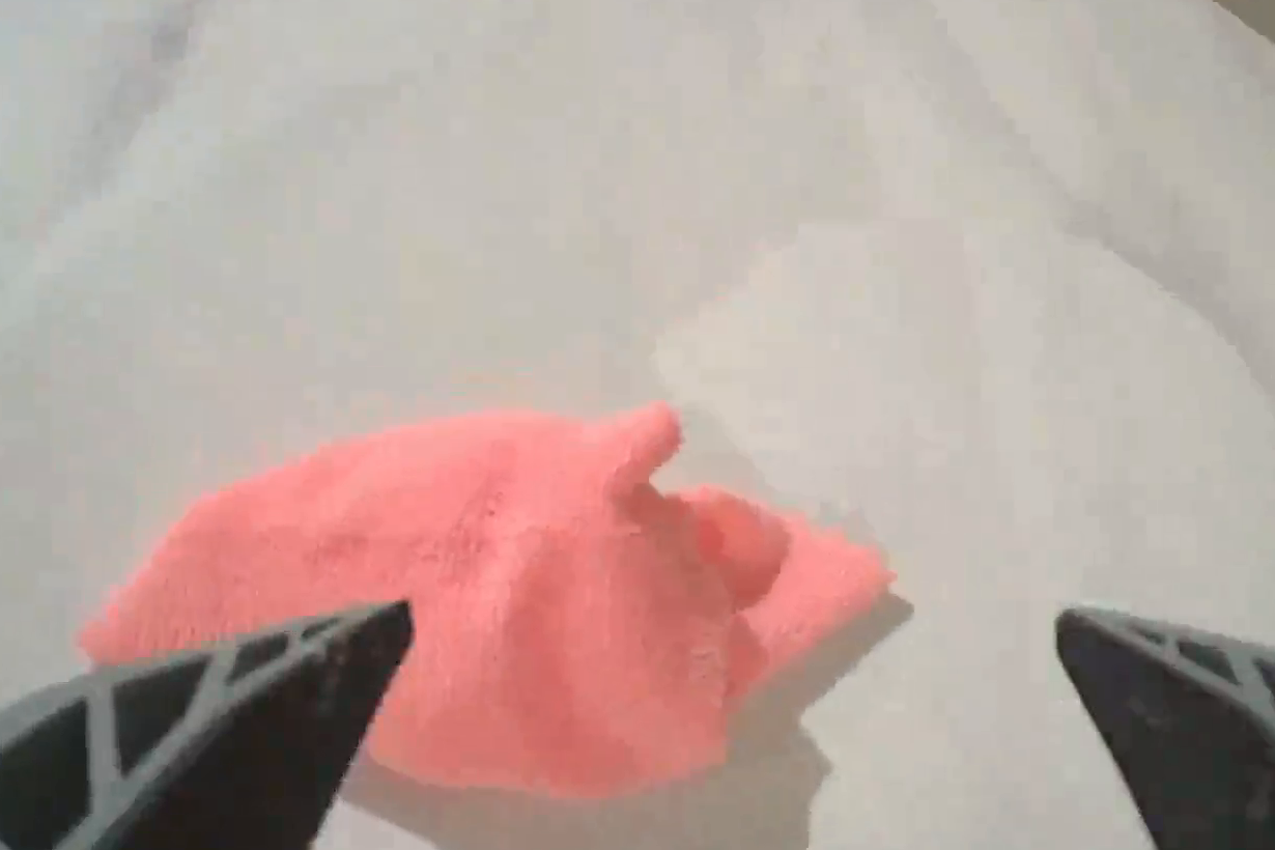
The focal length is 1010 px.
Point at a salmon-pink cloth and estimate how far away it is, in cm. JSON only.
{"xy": [603, 618], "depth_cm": 20.8}
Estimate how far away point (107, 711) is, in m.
0.075
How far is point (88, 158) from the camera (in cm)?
27.6
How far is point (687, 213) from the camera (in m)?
0.349
